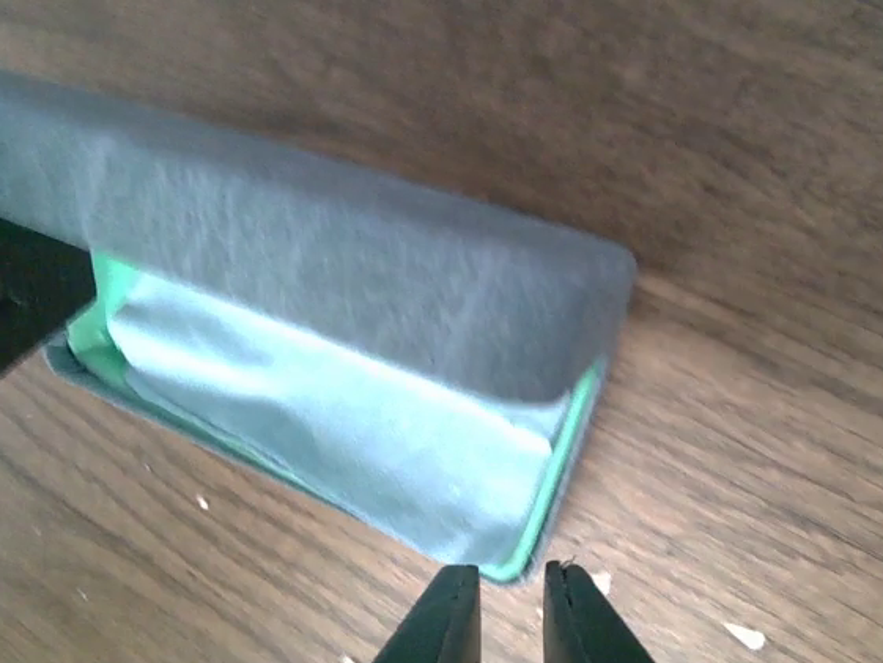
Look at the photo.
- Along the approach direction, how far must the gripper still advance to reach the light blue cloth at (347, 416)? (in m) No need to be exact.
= 0.07
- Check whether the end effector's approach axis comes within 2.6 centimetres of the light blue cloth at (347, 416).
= No.
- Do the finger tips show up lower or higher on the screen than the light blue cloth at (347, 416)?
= Lower.
